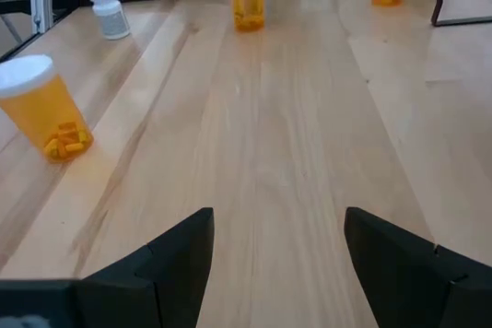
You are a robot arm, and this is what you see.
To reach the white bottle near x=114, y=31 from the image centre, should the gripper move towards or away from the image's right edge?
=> away from
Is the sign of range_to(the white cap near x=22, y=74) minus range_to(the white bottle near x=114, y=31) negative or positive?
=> negative
